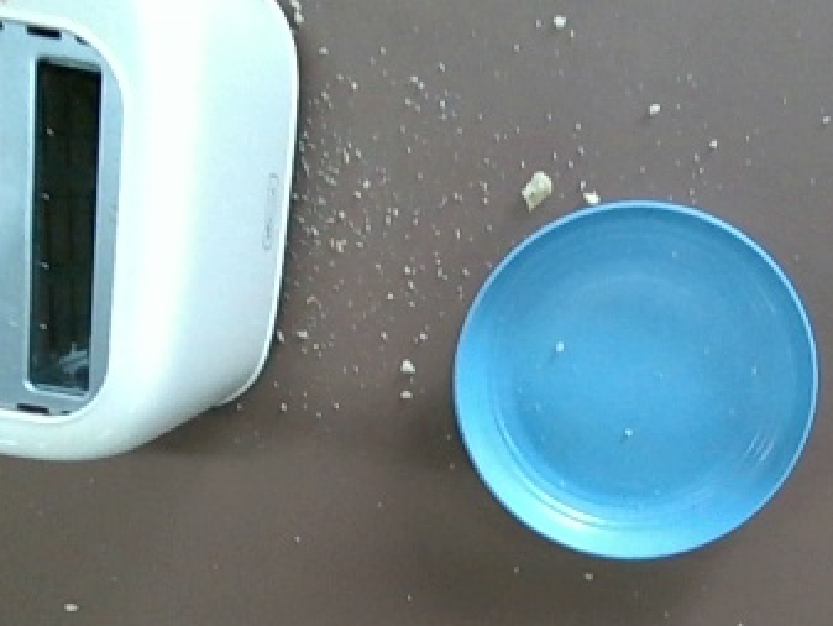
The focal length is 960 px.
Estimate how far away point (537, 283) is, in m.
0.520
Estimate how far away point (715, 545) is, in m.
0.568
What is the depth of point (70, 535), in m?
0.573
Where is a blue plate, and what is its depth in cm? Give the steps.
Position in the image: (636, 352)
Opposite edges: (456, 381), (816, 381)
Apparent span = 816 - 456 = 360 px
Physical span ≈ 19.5 cm
Depth = focal length * physical span / apparent span = 960 * 19.5 / 360 = 52.0 cm
